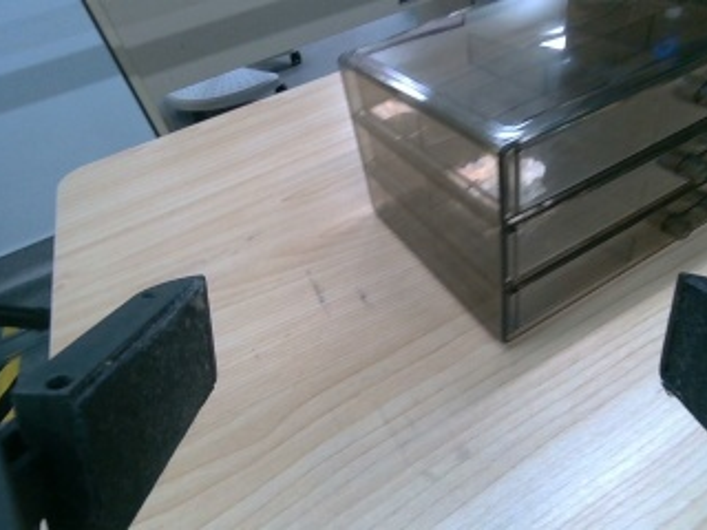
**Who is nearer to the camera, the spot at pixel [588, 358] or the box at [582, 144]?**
the box at [582, 144]

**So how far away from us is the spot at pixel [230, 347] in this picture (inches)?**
10.1 inches or so.

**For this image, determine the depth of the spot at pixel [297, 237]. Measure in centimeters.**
It's about 31.3 centimeters away.

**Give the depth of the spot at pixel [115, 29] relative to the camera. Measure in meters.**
It's roughly 1.191 meters from the lens.

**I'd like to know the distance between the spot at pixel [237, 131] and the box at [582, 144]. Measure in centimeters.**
~33.8 centimeters

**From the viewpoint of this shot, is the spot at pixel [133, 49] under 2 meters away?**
yes

